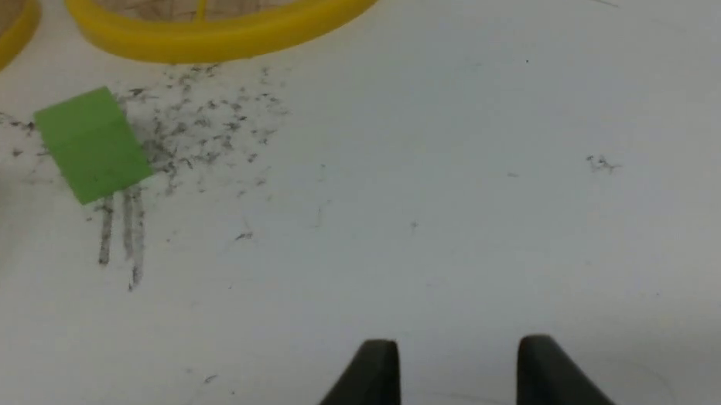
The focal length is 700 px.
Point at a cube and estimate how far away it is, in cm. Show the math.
Pixel: (89, 137)
Endpoints: (69, 99), (115, 191)
Apparent size = sqrt((115 - 69)^2 + (191 - 99)^2) = 103 px
True size: about 4.6 cm
Depth = focal length * true size / apparent size = 700 * 4.6 / 103 = 31.3 cm
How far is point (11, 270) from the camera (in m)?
0.299
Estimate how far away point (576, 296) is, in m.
0.266
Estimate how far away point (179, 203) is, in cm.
32.2
